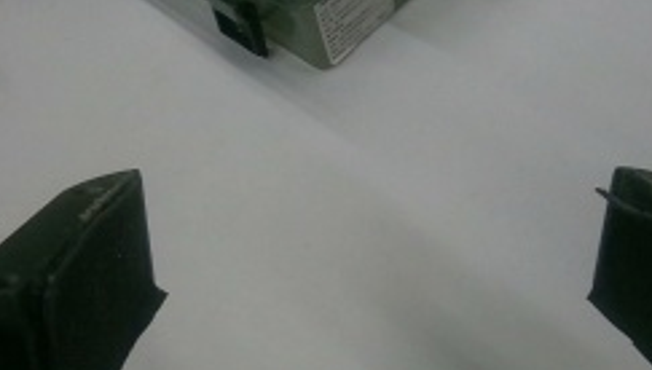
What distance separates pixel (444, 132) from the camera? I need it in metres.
Roughly 0.195 metres.
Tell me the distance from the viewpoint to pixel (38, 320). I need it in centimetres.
Its depth is about 6.7 centimetres.
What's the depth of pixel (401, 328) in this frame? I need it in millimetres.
It's roughly 159 millimetres from the lens.
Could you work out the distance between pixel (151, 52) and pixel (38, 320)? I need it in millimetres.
About 206 millimetres apart.
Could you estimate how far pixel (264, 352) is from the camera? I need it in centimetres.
Close to 16.4 centimetres.
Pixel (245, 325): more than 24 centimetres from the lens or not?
no
